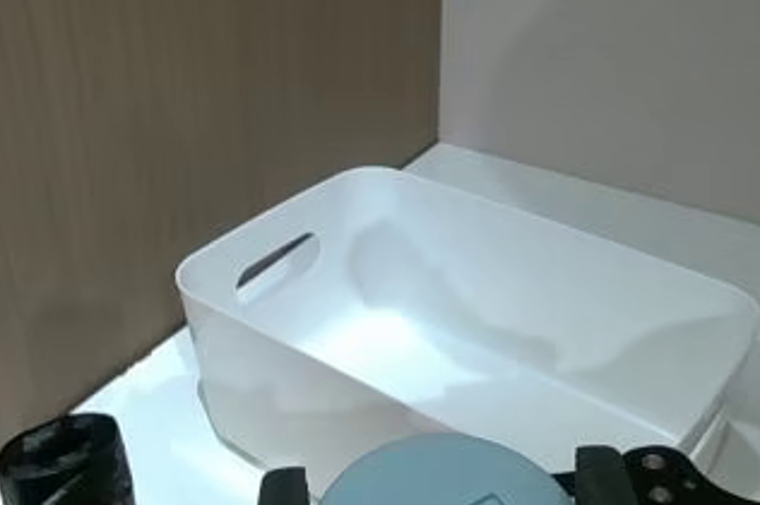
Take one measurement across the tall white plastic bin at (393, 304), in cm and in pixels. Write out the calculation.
True size: about 31.6 cm
Edge pixels: (195, 341), (751, 299)
Size in pixels = sqrt((751 - 195)^2 + (341 - 299)^2) = 558 px
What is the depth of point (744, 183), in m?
0.82
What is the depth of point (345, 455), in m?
0.51
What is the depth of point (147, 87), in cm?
61.0
